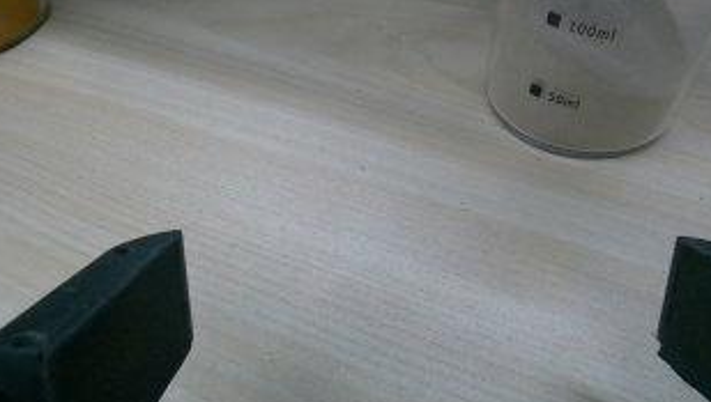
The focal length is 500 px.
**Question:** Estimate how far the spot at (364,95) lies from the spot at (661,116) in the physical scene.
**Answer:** roughly 3.5 inches

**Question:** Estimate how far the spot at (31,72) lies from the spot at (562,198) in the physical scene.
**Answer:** roughly 7.8 inches

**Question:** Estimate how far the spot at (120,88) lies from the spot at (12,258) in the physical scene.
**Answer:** roughly 2.9 inches

